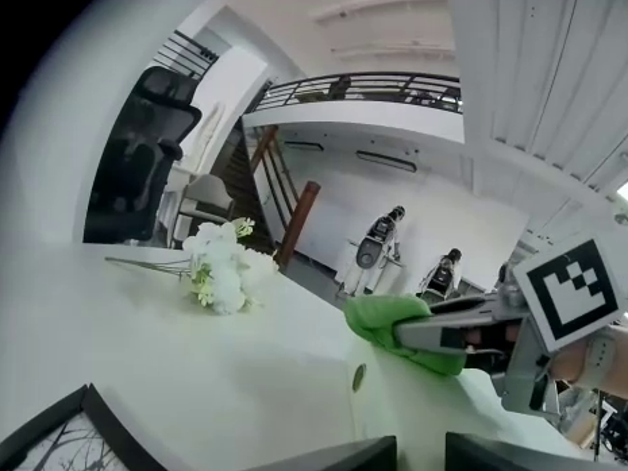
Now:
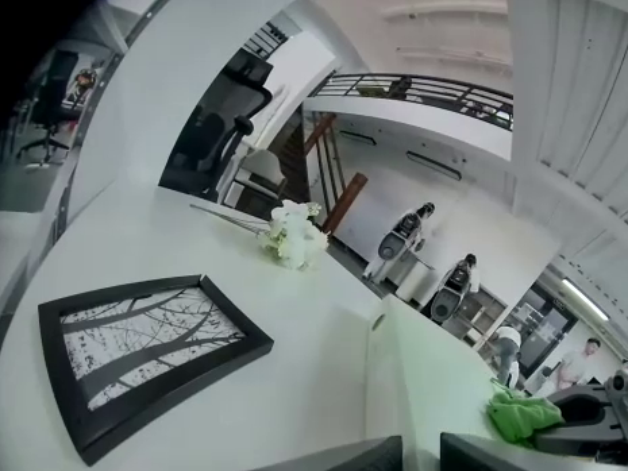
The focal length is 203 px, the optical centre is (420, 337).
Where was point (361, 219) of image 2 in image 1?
[321, 228]
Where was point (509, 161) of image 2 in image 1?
[464, 143]
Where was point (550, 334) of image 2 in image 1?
hidden
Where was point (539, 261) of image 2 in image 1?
[510, 239]
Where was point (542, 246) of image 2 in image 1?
[510, 224]
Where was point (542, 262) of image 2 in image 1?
[512, 240]
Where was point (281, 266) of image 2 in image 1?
[215, 315]
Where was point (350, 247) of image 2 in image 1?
[315, 259]
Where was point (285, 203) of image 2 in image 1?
[203, 227]
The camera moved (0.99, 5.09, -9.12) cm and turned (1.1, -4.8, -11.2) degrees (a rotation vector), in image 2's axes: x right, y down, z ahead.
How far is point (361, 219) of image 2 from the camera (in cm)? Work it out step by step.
Match in image 1: (321, 228)
Lens distortion: too large to triangulate
Estimated depth ≈ 373.6 cm
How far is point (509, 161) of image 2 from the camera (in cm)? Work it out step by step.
Match in image 1: (464, 143)
Lens distortion: too large to triangulate
Estimated depth ≈ 189.6 cm
